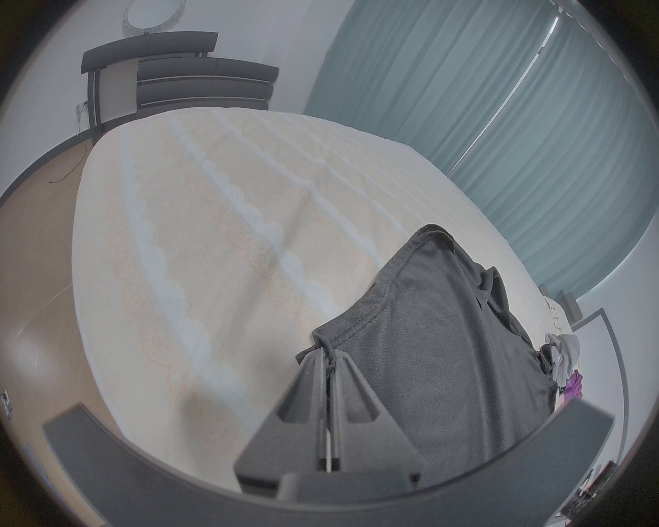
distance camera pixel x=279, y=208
14.8 cm
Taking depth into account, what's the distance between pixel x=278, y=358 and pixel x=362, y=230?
14.0 cm
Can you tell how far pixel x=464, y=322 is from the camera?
15.2 cm
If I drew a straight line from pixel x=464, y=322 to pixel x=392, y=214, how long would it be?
15.8 cm
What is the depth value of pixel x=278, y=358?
8.7 cm
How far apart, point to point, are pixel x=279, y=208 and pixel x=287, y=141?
17.4 cm
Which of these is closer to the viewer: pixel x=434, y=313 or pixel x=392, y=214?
pixel x=434, y=313
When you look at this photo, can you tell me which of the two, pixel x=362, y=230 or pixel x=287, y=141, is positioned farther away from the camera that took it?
pixel x=287, y=141
